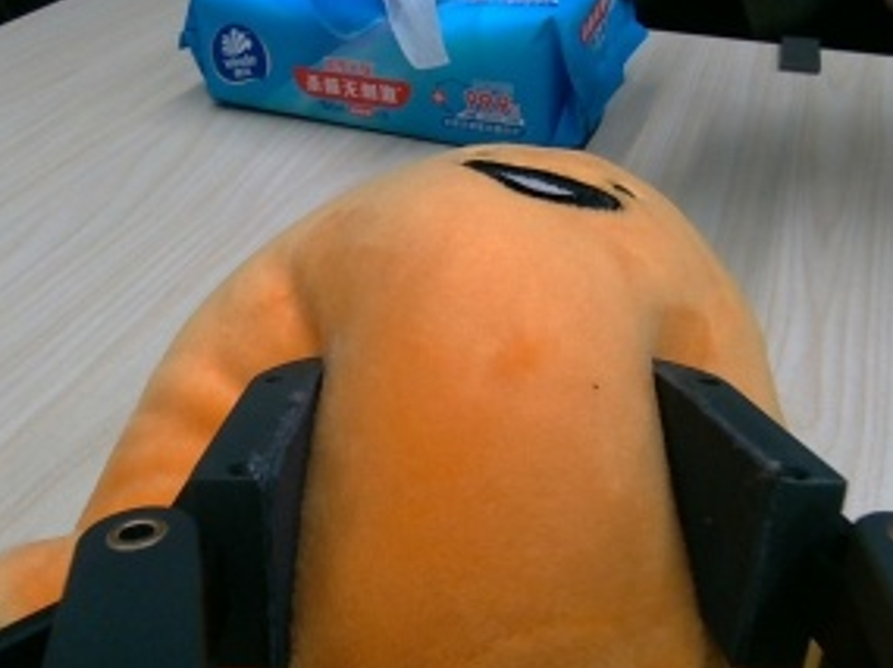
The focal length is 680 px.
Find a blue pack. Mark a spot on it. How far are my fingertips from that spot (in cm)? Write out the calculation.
Where the fingertips would meet: pixel (485, 406), depth ≈ 11.2 cm
Blue pack: pixel (459, 67), depth ≈ 28.9 cm
Forward = object depth - fingertip depth = 28.9 - 11.2 = 17.7 cm
Right of the fingertips ≈ 0.6 cm
Down from the fingertips ≈ -13.4 cm
Total distance = √(forward² + right² + down²) = √(17.7² + 0.6² + (-13.4)²) = 22.2 cm
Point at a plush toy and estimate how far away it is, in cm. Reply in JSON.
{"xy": [443, 566], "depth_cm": 7.7}
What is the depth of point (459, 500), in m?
0.079
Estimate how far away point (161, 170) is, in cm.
31.6
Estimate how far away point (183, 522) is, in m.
0.068
